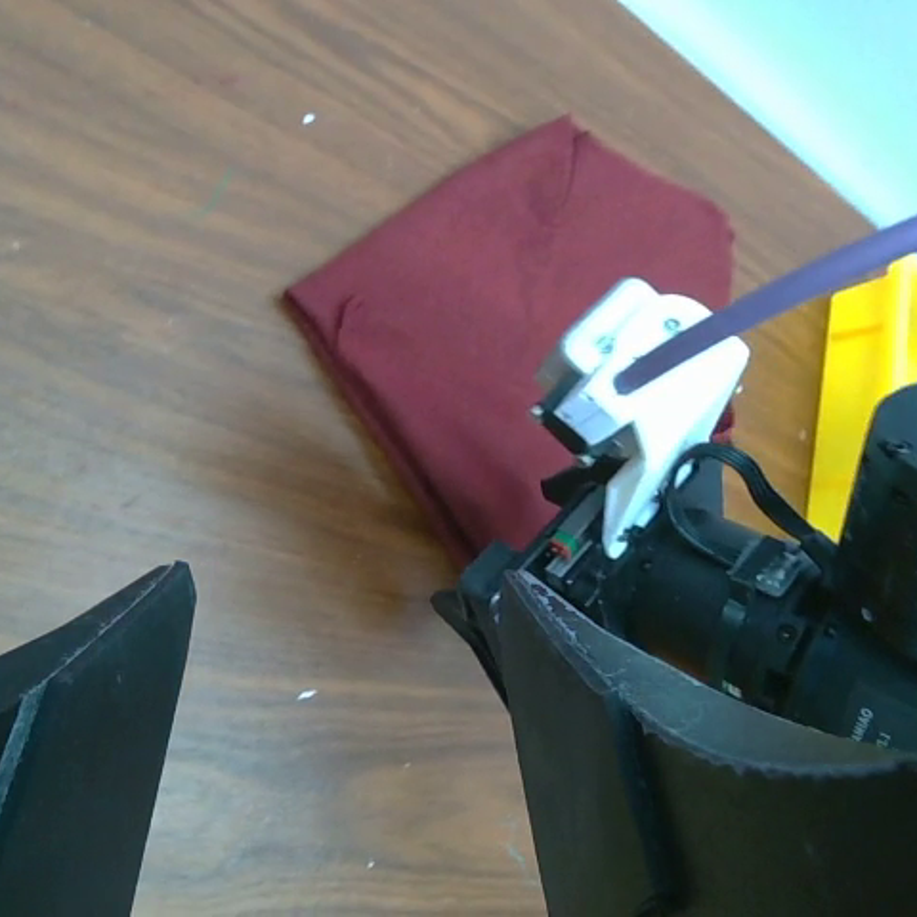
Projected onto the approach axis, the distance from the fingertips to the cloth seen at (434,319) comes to 234 millimetres.
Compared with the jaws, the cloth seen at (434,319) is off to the right.
